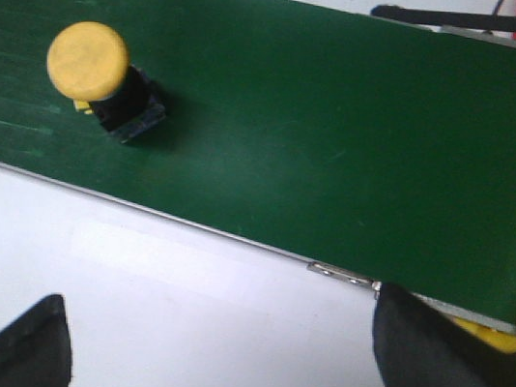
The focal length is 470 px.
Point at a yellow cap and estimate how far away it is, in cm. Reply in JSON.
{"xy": [88, 61], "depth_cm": 22.7}
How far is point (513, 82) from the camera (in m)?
0.271
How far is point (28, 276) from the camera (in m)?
0.359
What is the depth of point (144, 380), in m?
0.336
